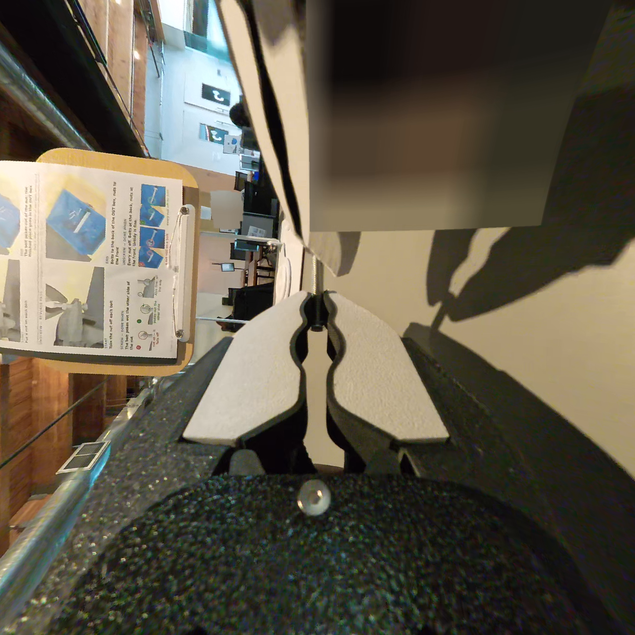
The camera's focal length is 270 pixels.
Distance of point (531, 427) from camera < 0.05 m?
nope
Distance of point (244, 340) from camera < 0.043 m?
nope
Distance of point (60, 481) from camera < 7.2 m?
yep
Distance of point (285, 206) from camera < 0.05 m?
nope
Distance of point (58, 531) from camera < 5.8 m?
yep
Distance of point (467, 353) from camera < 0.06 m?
nope
